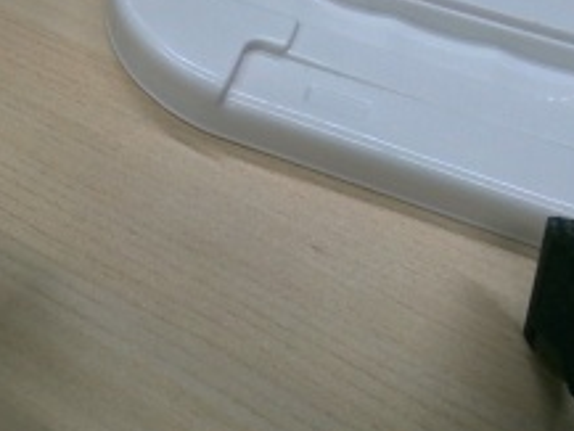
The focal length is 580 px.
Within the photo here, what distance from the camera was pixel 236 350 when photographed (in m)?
0.096

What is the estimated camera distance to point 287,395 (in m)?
0.094

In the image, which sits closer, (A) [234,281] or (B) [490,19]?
(A) [234,281]

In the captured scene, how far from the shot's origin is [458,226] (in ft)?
0.367

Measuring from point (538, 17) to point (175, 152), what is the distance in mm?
77

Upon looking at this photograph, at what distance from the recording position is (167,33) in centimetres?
10.6

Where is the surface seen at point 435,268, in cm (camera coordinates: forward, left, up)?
(10.7, -2.6, -0.9)

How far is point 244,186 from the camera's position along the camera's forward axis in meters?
0.109

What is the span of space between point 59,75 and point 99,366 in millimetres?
62

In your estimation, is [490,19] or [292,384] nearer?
[292,384]

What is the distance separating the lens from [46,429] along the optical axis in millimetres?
85

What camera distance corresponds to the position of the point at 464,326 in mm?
103

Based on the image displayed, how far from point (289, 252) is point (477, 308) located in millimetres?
33

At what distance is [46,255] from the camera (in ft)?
0.320

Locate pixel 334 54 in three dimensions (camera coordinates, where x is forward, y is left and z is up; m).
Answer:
(0.113, -0.009, 0.031)

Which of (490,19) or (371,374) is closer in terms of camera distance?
(371,374)

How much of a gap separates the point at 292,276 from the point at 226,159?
0.026 metres

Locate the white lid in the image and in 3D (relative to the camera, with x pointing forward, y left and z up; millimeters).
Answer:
(427, 51), at (122, -28, 34)
